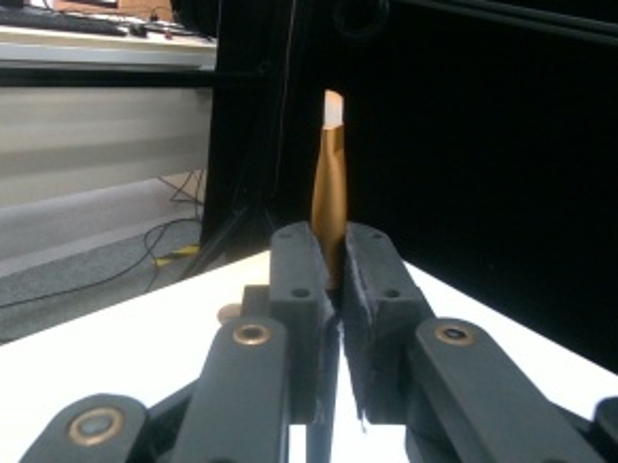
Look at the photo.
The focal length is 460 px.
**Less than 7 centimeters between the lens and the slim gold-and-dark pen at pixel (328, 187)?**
no

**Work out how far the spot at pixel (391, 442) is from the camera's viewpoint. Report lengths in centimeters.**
Somewhere near 35.5 centimeters.

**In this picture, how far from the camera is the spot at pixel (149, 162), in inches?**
That's 67.7 inches.

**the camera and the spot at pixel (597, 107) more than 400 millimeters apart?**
yes

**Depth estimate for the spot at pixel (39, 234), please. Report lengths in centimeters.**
161.3 centimeters or so.

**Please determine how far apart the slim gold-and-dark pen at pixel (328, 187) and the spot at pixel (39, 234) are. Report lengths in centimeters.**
It comes to 180.0 centimeters.

